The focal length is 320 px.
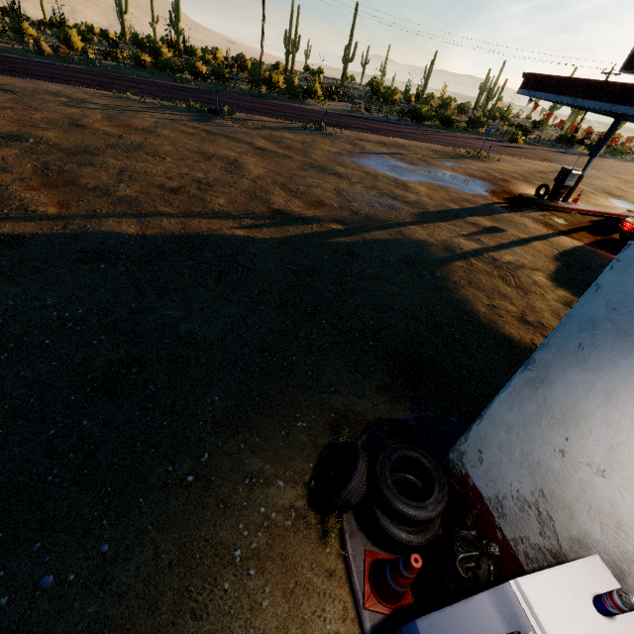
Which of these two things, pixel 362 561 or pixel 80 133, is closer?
pixel 362 561

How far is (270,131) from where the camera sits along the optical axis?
57.9ft

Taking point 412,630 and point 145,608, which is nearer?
point 412,630

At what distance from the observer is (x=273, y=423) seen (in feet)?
13.2

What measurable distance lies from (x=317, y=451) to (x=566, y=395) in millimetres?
2614

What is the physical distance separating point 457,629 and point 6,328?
20.2 feet

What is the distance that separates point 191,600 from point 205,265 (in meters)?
5.46

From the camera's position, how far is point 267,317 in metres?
5.68

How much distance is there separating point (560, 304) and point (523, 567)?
24.3ft

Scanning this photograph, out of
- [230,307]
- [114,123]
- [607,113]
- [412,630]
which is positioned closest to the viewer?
[412,630]

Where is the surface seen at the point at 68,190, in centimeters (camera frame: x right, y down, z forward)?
(-655, -333, 837)

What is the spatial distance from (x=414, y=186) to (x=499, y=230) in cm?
437

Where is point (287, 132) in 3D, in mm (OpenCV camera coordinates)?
(-1672, -10573, 18141)

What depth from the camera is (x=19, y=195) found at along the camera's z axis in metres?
7.68

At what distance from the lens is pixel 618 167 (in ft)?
107

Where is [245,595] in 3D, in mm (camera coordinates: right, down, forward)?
(-607, 2356, 2678)

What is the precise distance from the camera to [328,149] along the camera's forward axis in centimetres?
1689

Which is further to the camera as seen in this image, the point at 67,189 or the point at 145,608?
the point at 67,189

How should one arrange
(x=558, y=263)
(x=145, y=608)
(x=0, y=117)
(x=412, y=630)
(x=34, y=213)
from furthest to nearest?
(x=0, y=117) > (x=558, y=263) > (x=34, y=213) > (x=145, y=608) > (x=412, y=630)

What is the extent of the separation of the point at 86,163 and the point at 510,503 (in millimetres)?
12968

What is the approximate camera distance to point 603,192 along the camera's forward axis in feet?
70.7

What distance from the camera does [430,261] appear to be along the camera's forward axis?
854 cm

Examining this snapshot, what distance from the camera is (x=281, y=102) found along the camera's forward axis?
2775 cm
